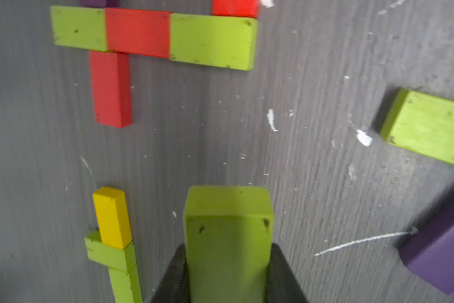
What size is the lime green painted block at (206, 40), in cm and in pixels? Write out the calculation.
Physical size ≈ 6.0 cm
Opposite edges: (170, 38), (255, 44)
Apparent size = sqrt((255 - 170)^2 + (44 - 38)^2) = 85 px
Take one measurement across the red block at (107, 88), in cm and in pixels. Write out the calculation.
Physical size ≈ 3.2 cm
Opposite edges: (93, 90), (130, 87)
Apparent size = sqrt((130 - 93)^2 + (90 - 87)^2) = 37 px
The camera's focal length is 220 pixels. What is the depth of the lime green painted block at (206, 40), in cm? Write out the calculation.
Depth = focal length * physical size / apparent size = 220 * 6.0 / 85 = 15.5 cm
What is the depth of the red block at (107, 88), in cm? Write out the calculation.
Depth = focal length * physical size / apparent size = 220 * 3.2 / 37 = 19.0 cm
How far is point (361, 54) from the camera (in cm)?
13.6
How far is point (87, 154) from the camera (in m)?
0.244
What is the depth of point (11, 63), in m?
0.249
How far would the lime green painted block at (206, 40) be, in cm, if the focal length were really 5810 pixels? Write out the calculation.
Depth = focal length * physical size / apparent size = 5810 * 6.0 / 85 = 410.1 cm
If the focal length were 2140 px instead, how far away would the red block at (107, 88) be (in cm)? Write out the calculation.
Depth = focal length * physical size / apparent size = 2140 * 3.2 / 37 = 185.1 cm
